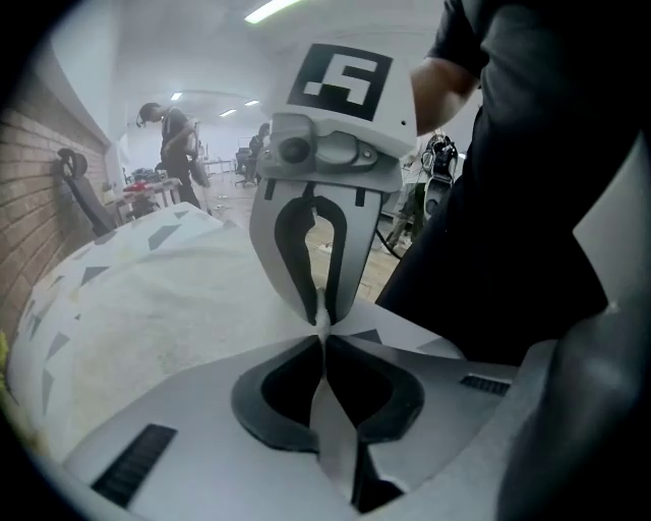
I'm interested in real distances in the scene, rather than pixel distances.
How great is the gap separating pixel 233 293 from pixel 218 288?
0.072 feet

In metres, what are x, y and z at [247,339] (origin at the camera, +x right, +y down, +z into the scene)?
(-0.064, 0.069, 0.117)

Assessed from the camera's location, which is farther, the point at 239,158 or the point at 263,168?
the point at 239,158

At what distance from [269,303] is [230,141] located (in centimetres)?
484.2

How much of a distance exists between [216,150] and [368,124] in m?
4.923

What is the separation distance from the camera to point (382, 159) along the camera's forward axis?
0.351 feet

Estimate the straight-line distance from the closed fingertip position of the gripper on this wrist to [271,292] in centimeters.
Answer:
8.5

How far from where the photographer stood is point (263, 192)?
0.115m

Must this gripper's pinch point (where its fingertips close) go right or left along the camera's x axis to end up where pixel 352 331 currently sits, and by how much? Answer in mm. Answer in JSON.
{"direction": "right", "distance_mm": 21}

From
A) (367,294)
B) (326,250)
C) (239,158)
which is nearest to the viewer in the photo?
(367,294)

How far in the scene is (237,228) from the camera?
0.271m

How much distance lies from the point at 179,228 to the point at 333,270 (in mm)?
354

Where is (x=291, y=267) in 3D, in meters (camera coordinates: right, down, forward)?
(-0.023, 0.005, 0.119)

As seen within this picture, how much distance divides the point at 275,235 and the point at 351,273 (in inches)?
2.60

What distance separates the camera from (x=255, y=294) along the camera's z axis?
0.516 ft

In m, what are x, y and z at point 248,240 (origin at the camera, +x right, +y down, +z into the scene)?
(-0.121, -0.034, 0.240)

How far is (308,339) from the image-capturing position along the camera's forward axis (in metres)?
0.086

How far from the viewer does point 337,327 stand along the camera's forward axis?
0.454ft

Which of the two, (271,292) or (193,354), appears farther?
(271,292)

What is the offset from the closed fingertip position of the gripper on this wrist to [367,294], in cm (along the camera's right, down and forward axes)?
(35.5, 21.2, 104.7)

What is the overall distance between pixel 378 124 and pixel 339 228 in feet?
0.267

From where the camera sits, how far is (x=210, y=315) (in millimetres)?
127

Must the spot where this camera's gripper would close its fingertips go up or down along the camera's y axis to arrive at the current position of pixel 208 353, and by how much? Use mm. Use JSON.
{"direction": "down", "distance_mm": 25}

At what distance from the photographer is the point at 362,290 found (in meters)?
1.184

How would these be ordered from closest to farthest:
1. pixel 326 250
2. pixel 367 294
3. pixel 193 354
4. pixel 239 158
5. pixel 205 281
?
pixel 193 354 → pixel 205 281 → pixel 367 294 → pixel 326 250 → pixel 239 158

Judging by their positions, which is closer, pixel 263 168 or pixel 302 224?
pixel 263 168

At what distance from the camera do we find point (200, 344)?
10.3cm
